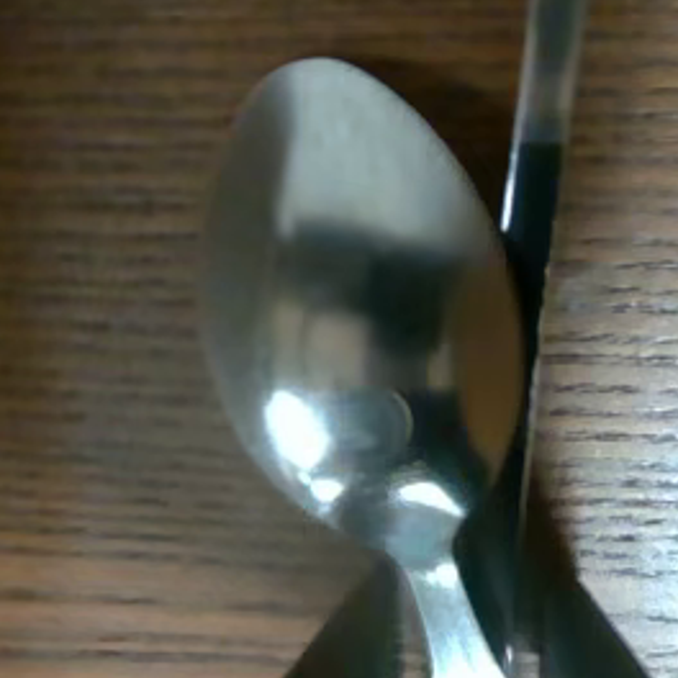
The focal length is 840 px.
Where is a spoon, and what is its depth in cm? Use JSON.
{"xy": [355, 288], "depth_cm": 7.4}
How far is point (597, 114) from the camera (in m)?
0.073
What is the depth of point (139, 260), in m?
0.081
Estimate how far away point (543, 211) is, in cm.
7.7
